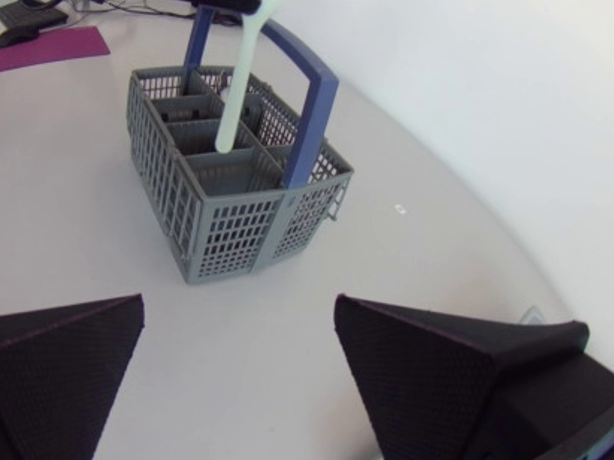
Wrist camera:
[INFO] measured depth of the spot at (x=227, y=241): 10.6 inches
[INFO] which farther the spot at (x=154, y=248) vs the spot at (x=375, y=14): the spot at (x=375, y=14)
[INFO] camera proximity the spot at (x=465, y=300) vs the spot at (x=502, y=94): the spot at (x=465, y=300)
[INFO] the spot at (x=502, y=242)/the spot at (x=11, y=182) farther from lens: the spot at (x=502, y=242)
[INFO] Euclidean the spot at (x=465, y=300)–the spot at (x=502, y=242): 9.2 inches
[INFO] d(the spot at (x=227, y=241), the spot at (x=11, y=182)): 11.1 inches
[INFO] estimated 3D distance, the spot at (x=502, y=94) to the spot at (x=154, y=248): 26.6 inches
